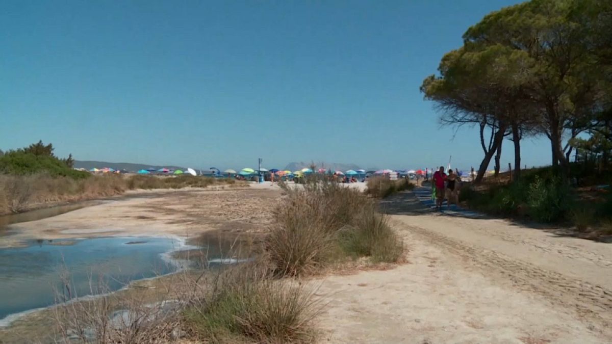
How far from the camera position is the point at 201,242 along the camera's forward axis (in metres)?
14.9

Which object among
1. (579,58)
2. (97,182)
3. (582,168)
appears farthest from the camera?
(97,182)

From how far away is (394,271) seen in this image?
9.28 m

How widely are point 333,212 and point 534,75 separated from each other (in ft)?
38.2

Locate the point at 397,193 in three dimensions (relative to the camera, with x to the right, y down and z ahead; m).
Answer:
(6.29, 1.48, 34.12)

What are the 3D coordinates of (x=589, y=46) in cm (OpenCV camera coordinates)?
(1029, -457, 1792)

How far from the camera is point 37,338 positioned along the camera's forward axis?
5520 mm

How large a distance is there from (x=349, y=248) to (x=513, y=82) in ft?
39.8

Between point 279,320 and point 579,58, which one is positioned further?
point 579,58

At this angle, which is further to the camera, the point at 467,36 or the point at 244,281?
the point at 467,36

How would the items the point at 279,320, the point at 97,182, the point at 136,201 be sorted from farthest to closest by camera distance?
the point at 97,182 > the point at 136,201 > the point at 279,320

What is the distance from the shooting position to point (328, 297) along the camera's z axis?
754 centimetres

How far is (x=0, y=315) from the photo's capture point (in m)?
7.75

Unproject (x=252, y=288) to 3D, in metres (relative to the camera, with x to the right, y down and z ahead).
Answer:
(-0.63, 1.38, 5.83)

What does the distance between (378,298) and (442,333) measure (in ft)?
5.67

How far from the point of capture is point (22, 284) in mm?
9984

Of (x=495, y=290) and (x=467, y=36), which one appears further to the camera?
(x=467, y=36)

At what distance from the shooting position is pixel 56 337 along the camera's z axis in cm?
545

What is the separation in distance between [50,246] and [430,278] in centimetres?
1181

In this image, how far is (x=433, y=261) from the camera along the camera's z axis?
33.3 ft

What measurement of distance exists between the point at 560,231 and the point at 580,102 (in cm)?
1115

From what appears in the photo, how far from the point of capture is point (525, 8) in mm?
20969

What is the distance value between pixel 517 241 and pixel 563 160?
10157 millimetres
